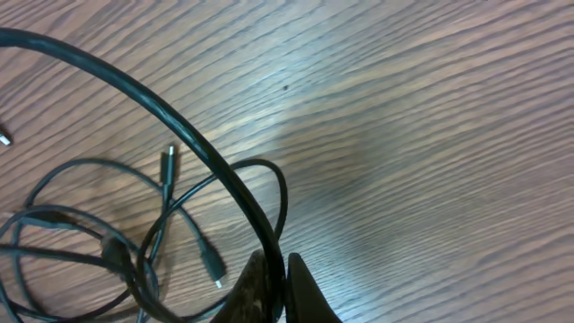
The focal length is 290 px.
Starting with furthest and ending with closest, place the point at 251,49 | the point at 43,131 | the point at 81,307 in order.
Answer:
the point at 81,307
the point at 43,131
the point at 251,49

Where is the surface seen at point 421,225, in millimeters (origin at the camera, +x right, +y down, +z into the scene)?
(102, 49, 215)

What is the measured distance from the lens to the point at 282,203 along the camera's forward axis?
220 millimetres

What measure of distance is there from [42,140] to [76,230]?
0.250 ft

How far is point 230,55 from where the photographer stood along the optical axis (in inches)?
8.06

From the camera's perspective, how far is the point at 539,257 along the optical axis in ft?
0.69

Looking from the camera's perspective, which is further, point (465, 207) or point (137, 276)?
point (137, 276)

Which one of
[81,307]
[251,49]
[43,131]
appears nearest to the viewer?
[251,49]

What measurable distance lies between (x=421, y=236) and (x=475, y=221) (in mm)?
40

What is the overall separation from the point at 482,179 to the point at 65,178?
31.6 centimetres

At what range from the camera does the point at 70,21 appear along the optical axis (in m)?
0.21

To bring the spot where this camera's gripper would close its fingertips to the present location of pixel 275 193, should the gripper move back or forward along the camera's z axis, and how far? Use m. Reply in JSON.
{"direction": "forward", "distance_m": 0.124}

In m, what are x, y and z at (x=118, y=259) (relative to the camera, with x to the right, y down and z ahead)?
(-0.133, 0.080, 0.232)

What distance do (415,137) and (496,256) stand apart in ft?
0.36

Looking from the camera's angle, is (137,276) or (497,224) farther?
(137,276)

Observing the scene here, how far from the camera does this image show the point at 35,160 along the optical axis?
22.9 cm

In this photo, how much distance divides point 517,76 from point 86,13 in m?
0.30

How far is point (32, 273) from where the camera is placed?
247 millimetres

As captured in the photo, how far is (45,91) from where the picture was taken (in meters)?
0.22

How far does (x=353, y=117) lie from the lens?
205mm

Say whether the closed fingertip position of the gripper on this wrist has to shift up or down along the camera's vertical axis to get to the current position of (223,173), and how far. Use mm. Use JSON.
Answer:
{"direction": "up", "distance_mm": 31}

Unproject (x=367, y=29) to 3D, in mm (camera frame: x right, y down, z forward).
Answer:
(56, -88, 195)

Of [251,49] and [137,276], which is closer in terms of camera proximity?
[251,49]

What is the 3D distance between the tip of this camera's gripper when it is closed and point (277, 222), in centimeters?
12.8

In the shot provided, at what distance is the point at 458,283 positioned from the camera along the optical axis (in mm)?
220

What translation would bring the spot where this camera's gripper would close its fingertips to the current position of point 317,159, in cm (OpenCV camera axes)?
(2.4, -3.6, 11.8)

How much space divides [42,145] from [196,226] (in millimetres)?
137
